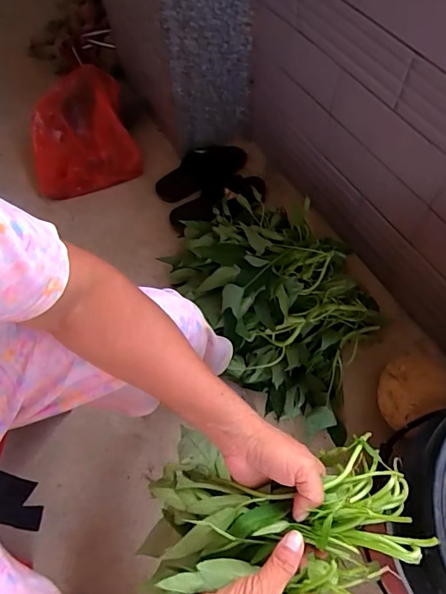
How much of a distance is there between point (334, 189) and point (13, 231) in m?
0.848

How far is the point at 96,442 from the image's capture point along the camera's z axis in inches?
32.06

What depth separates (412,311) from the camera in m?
0.934

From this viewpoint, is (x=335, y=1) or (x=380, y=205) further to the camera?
(x=380, y=205)

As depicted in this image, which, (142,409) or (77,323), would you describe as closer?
(77,323)

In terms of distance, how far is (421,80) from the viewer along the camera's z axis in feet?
2.108

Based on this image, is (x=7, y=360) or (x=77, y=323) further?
(x=7, y=360)

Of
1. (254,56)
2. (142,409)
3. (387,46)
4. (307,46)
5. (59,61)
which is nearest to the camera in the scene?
(142,409)

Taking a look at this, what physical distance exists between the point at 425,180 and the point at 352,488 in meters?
0.592

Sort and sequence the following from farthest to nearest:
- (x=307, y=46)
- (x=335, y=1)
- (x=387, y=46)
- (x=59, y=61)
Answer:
(x=59, y=61) > (x=307, y=46) > (x=335, y=1) > (x=387, y=46)

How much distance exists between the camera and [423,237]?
2.724 ft

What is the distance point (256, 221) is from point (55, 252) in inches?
23.06

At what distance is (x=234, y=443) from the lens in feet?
1.241

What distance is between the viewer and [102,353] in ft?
1.232

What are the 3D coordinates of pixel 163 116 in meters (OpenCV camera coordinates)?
(-0.167, -0.507, 1.171)

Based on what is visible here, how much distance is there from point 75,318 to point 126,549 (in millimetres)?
545

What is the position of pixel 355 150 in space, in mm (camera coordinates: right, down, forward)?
(277, -308, 876)

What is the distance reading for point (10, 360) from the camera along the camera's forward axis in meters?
0.443

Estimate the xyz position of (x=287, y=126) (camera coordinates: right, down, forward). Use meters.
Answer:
(0.166, -0.439, 1.076)

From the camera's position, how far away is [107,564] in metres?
0.706

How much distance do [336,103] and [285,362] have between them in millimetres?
539

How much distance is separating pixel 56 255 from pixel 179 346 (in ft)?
0.440

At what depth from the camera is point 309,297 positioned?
0.826 m
